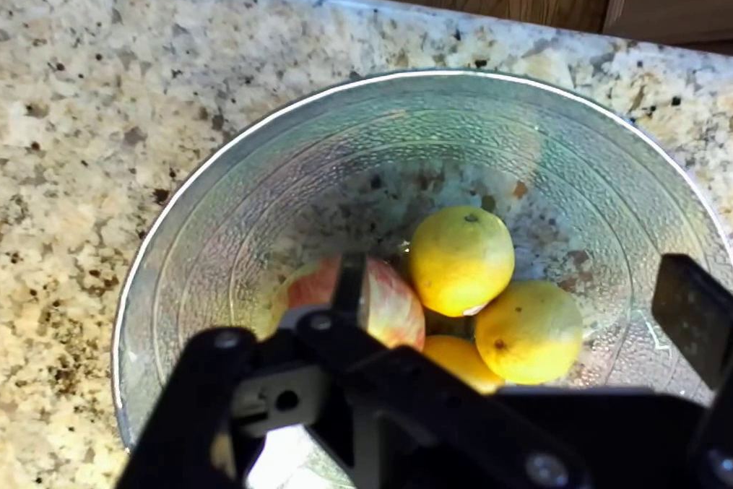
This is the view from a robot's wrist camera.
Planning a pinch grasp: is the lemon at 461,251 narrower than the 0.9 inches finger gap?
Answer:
no
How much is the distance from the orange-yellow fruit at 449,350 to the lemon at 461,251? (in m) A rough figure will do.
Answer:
0.07 meters
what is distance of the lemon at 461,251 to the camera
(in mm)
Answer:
271 millimeters
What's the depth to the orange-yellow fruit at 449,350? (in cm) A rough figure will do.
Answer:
31 centimeters
